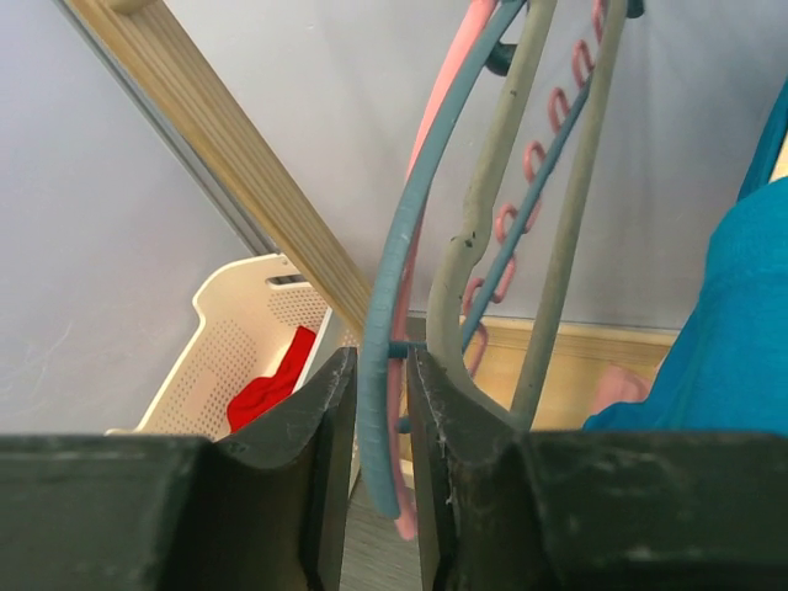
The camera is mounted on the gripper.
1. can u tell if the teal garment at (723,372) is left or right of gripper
right
